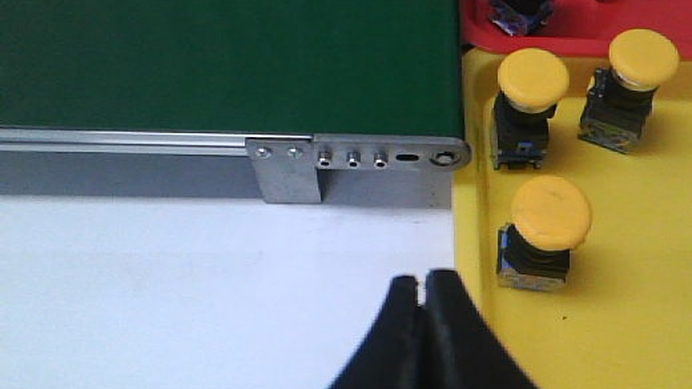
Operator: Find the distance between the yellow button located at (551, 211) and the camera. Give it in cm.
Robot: 30.4
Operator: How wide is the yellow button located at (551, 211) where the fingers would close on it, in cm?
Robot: 3.6
